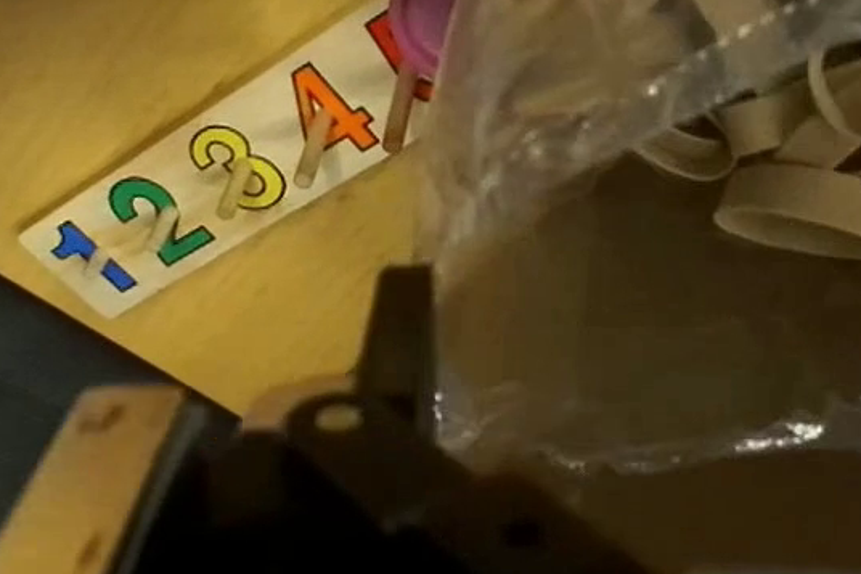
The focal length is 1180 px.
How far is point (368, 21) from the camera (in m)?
0.414
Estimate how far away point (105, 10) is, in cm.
42.6
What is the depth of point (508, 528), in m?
0.097
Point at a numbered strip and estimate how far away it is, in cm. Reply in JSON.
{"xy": [135, 230], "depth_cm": 47.4}
